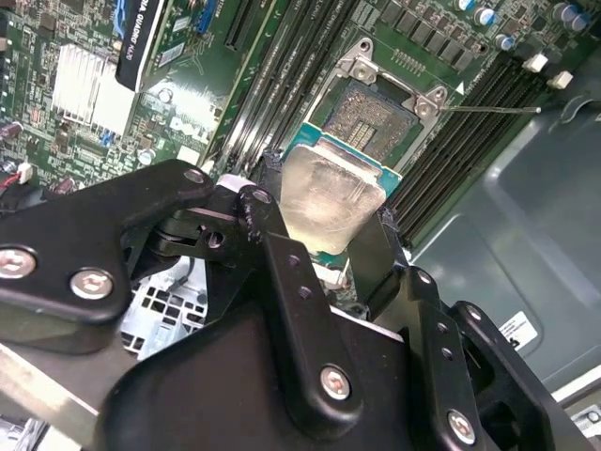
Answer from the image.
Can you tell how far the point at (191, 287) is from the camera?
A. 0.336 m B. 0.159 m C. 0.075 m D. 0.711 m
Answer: A.
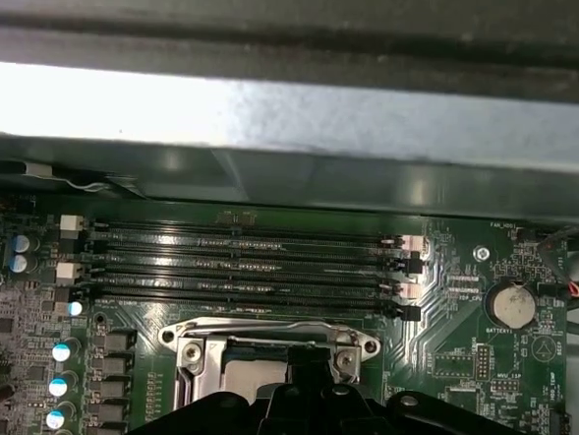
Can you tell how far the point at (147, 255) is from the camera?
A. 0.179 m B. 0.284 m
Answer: A.
